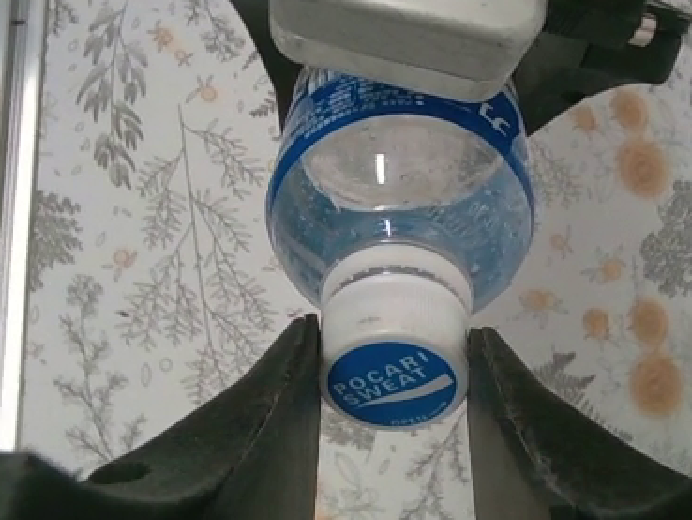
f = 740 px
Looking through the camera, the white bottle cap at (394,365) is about 13.9 cm away.
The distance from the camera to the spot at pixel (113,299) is 40.3 cm.
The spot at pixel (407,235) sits 15.3 cm from the camera.
